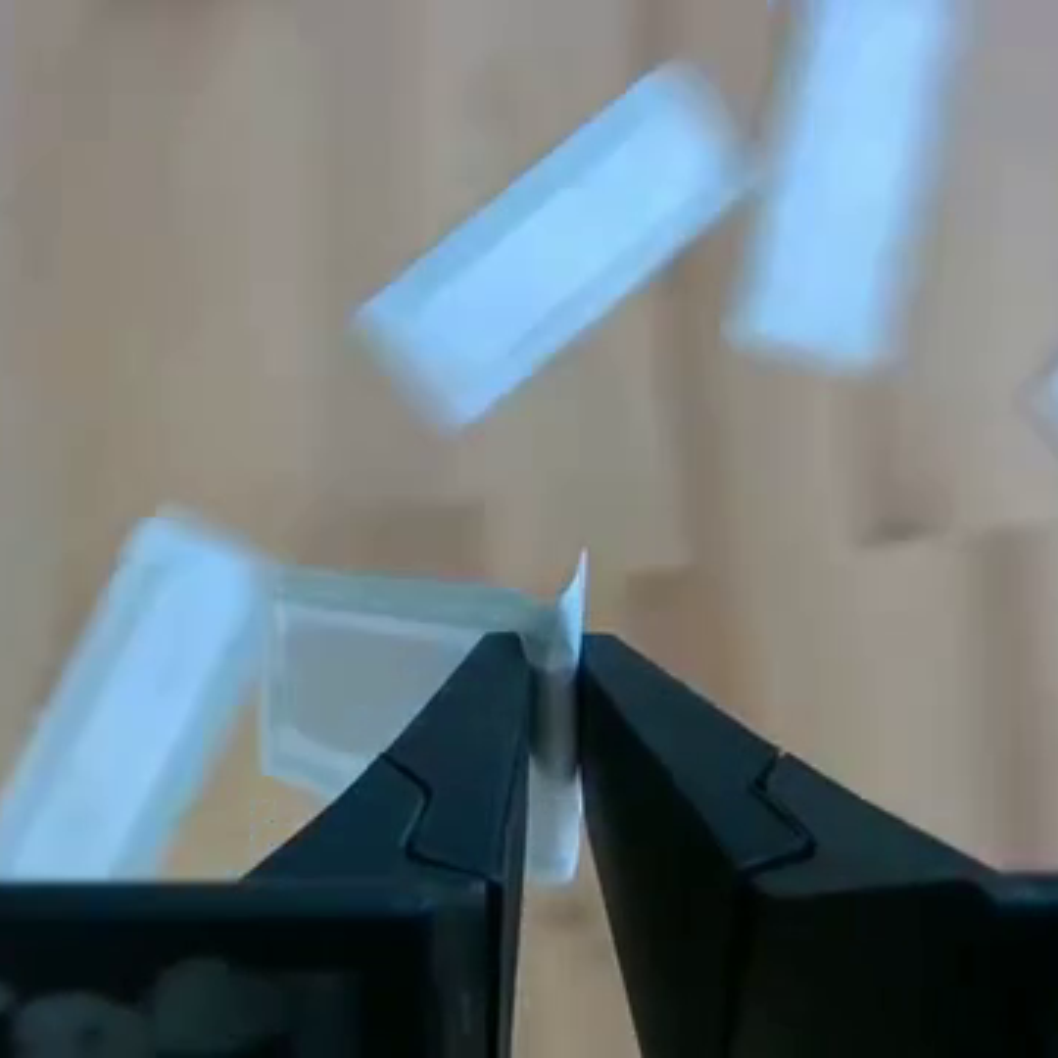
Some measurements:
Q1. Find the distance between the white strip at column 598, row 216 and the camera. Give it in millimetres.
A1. Seen from the camera, the white strip at column 598, row 216 lies at a depth of 209mm.

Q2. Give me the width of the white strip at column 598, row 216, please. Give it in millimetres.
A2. For the white strip at column 598, row 216, the width is 34mm.

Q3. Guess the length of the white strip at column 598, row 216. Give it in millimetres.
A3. Physically, the white strip at column 598, row 216 is about 95mm in length.

